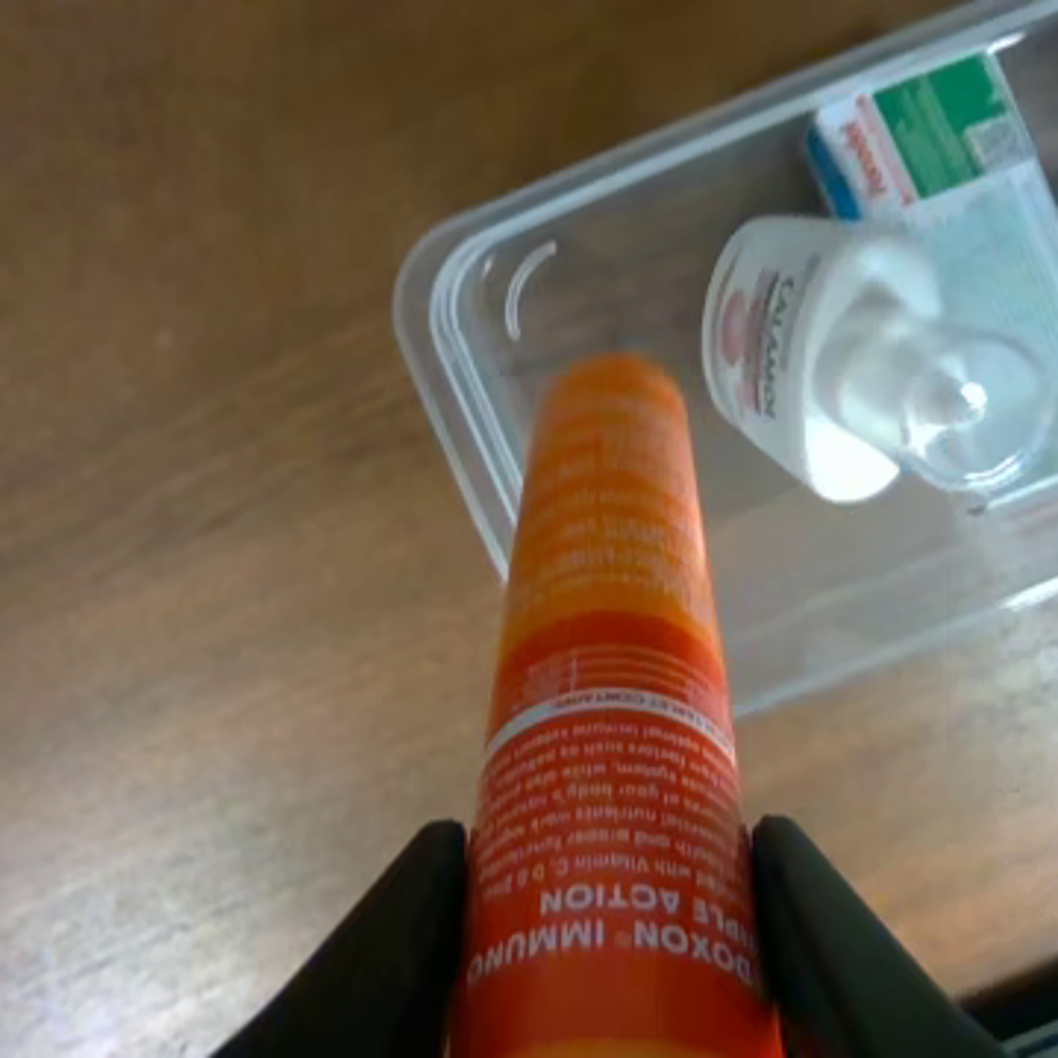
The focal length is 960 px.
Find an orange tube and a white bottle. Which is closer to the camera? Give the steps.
Orange tube: pixel (612, 965), depth: about 7.0 cm
White bottle: pixel (868, 392), depth: about 18.4 cm
Compare the depths: 7.0 < 18.4
Closer: orange tube
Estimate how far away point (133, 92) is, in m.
0.266
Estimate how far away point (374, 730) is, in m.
0.334
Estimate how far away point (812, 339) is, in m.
0.202
